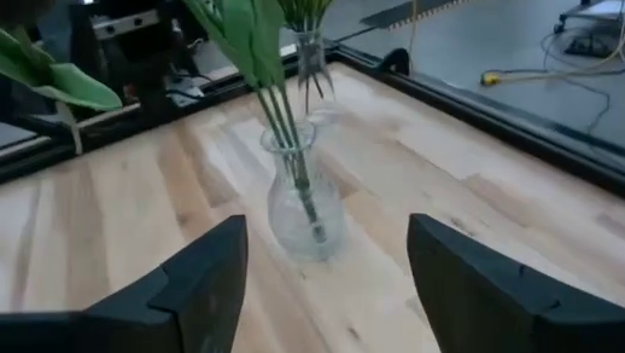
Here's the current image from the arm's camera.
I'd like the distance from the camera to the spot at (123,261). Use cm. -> 44.4 cm
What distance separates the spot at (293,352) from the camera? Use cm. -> 32.7 cm
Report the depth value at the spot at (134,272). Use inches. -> 16.8 in
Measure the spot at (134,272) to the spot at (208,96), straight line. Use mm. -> 414 mm
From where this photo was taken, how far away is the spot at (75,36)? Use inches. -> 9.6 in
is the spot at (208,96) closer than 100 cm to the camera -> Yes
